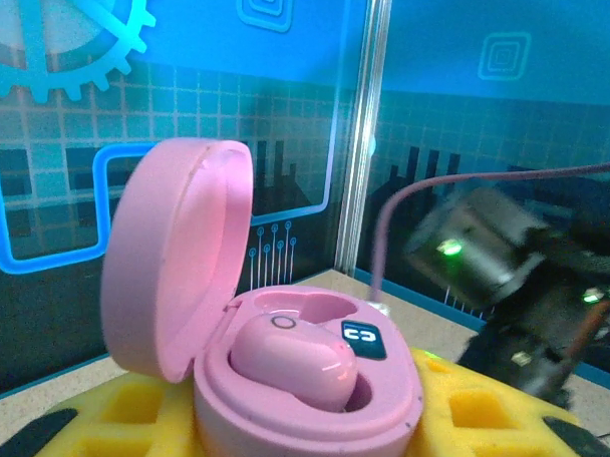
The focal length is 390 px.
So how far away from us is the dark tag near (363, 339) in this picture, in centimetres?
7.5
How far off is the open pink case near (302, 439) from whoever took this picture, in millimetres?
50
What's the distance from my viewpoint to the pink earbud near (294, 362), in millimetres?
58
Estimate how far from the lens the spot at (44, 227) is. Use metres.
0.475
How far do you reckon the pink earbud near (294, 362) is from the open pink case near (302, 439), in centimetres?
1.1
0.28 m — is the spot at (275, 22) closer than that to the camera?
no
